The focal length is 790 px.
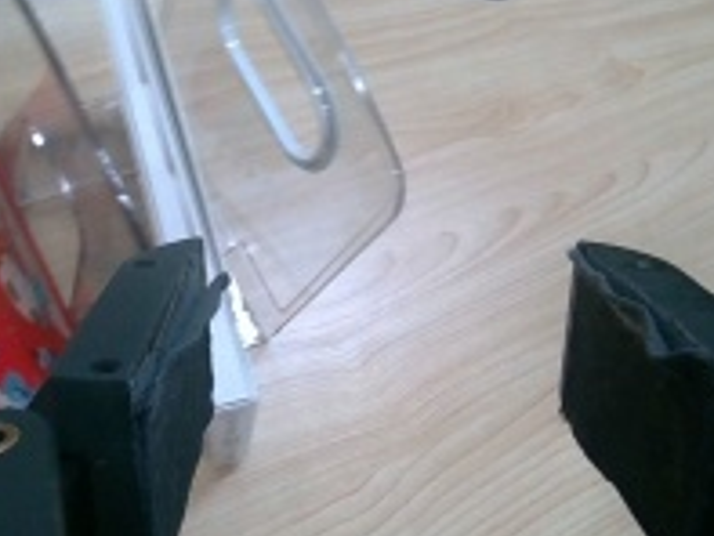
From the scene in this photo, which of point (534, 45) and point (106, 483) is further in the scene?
point (534, 45)

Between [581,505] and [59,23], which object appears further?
[581,505]

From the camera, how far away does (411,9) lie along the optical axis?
0.494 metres

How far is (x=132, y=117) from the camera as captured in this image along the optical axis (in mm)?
237

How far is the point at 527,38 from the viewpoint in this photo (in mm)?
525

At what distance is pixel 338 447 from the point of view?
359 mm

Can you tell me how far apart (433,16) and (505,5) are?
2.41 inches

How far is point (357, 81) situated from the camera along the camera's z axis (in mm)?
254

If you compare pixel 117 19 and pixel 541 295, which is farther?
pixel 541 295

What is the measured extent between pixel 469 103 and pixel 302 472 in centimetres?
24.9

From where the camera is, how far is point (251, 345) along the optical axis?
1.173 feet

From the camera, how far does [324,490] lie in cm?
34.8

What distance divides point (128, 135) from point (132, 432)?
187 millimetres

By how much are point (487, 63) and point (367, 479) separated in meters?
0.276

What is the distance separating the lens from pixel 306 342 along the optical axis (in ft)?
1.227

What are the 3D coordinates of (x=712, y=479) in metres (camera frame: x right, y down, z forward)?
(0.033, 0.020, 0.075)

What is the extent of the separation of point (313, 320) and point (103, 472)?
0.305m

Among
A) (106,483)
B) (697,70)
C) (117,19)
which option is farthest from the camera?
(697,70)

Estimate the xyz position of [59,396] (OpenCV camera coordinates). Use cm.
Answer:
(-2.8, 1.2, 7.2)

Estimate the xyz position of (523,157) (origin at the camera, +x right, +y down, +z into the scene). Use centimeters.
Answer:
(9.9, -6.6, 48.0)

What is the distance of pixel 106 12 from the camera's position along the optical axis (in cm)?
24.8

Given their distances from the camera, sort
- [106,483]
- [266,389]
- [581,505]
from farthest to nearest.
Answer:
[581,505]
[266,389]
[106,483]

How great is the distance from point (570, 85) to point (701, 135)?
4.18 inches
